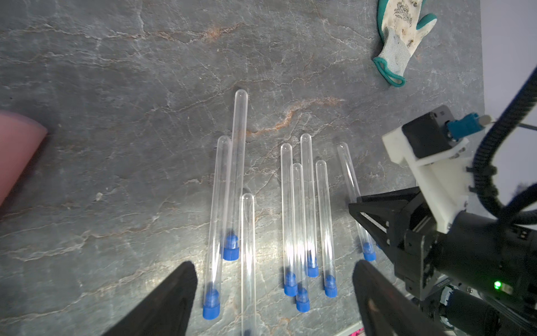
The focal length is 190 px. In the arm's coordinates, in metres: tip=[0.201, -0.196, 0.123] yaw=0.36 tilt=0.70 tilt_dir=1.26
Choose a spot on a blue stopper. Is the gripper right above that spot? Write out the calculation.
Blue stopper: pixel (230, 253)
Where the gripper would land: (223, 226)
Error right in the image ≈ 0.006 m
Error up in the image ≈ -0.024 m
Image right, in the arm's axes = (cos(yaw), sin(yaw)) = (cos(0.36), sin(0.36)) = (0.936, 0.352)
Image up, in the arm's axes = (-sin(yaw), cos(yaw)) = (-0.352, 0.936)
Move = error right · image right + error up · image up = 0.006 · (0.936, 0.352) + (-0.024) · (-0.352, 0.936) = (0.014, -0.020) m
New position = tip + move = (0.201, -0.196) + (0.014, -0.020) = (0.215, -0.216) m
Length of the move = √(0.014² + (-0.020)²) = 0.024 m
Lined up (within 0.02 m)? 0.024 ≥ 0.02, so no
